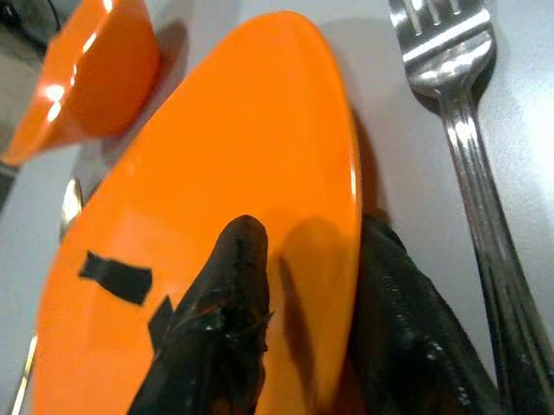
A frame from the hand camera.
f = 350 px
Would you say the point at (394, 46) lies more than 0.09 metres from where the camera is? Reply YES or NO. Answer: YES
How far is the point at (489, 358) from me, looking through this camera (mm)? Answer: It's 73 millimetres away.
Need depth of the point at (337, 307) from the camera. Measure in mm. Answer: Roughly 75 millimetres.
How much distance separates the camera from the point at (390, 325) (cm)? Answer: Roughly 6.3 centimetres from the viewpoint.
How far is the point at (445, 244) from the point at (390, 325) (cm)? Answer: They're about 3.4 centimetres apart.
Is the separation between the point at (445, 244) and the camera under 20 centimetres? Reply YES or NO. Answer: YES
